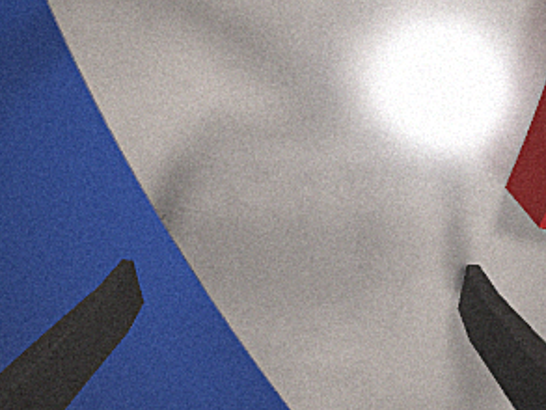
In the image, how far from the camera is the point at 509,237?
12.4 cm

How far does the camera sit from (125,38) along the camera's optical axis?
11.4 centimetres

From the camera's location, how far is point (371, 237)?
5.11 inches

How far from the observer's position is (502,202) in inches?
4.71

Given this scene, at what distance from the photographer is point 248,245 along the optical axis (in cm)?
13.6

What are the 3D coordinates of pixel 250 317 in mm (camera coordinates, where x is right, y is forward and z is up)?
(-8, 148, -38)

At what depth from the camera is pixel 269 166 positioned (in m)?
0.12

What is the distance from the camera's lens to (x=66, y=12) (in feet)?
0.37

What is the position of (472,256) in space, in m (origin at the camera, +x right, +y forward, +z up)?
(0.061, 0.128, -0.016)

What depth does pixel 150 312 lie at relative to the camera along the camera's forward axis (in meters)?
1.28

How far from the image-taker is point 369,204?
125 millimetres
